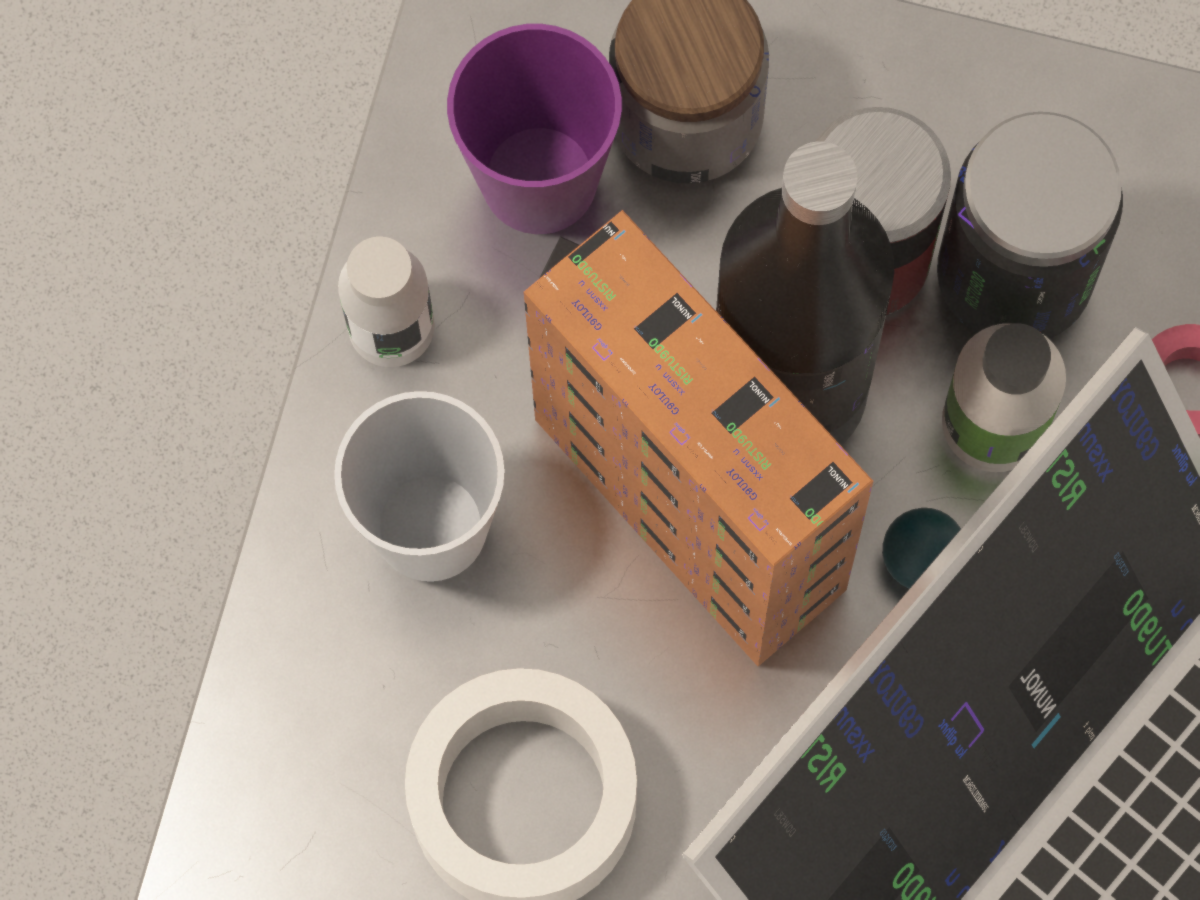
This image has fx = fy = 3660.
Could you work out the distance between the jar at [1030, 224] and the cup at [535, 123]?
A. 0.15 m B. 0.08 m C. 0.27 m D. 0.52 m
C
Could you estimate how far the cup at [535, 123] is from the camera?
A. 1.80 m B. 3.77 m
A
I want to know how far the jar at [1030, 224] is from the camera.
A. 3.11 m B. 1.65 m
B
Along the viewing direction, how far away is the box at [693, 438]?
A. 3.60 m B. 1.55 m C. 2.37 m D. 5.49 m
B
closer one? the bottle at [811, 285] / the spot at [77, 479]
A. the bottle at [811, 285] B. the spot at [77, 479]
A
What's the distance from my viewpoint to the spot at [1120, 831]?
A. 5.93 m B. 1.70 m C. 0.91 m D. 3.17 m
B
